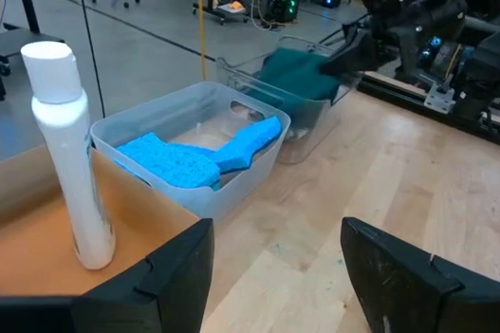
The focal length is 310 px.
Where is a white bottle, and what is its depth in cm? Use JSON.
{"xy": [60, 102], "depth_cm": 18.1}
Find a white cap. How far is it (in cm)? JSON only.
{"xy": [49, 60], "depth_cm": 16.7}
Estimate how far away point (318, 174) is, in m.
0.435
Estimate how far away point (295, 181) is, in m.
0.413
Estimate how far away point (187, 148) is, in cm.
33.1
